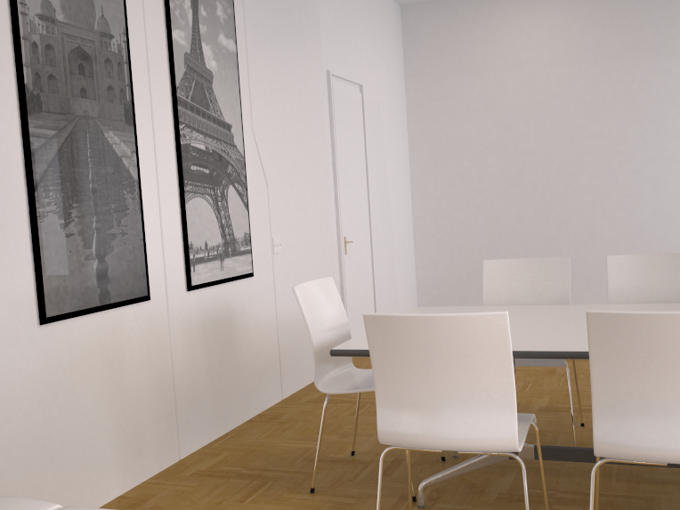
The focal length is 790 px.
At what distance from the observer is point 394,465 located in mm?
3859

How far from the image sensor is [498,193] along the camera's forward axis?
879cm

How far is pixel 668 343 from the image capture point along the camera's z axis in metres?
2.28

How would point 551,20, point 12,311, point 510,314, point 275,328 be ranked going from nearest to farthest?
point 12,311 → point 510,314 → point 275,328 → point 551,20

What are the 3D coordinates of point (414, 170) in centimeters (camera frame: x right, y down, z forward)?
(85, -97, 910)

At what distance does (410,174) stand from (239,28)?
4.42m

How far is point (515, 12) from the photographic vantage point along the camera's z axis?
857 cm

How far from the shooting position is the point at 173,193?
419 cm

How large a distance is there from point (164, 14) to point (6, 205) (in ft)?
5.21

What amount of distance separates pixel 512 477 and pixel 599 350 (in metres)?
1.43

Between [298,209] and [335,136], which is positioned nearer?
[298,209]

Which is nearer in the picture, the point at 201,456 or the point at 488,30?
the point at 201,456

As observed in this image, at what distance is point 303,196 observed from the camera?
5.83 meters

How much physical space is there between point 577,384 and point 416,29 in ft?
18.7

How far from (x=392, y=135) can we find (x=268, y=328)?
3.92m

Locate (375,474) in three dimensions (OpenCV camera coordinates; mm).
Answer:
(167, 1047, 3748)

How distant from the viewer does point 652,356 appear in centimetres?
232

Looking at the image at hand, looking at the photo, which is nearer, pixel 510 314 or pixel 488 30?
pixel 510 314

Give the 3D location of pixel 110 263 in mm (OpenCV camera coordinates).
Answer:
(-1066, 37, 3640)

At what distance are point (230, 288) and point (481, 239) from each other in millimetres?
4743

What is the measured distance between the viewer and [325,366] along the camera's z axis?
3.71m

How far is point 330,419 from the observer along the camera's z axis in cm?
477

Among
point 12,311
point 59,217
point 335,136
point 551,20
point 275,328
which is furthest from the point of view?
point 551,20
